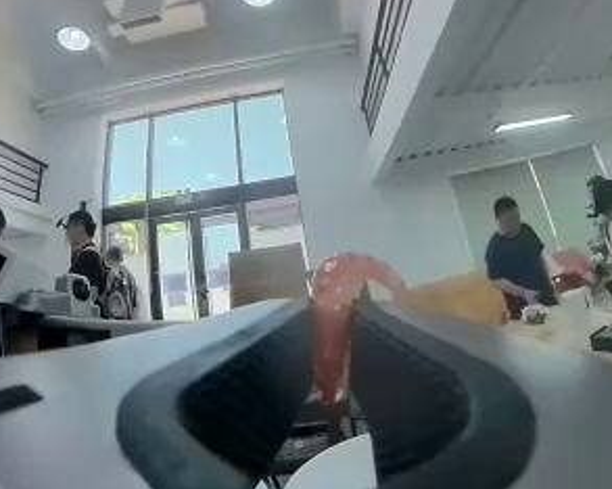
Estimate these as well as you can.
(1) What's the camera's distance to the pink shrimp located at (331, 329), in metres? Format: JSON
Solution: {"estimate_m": 0.120}
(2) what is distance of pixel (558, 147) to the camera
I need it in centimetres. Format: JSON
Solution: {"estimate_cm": 429.5}
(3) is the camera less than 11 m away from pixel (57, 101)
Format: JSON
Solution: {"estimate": true}
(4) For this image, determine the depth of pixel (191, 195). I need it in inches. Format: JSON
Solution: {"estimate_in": 201.3}
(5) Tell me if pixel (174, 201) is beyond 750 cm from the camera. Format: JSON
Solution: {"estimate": false}
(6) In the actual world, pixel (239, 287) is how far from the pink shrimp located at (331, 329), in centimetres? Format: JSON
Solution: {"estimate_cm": 324.8}
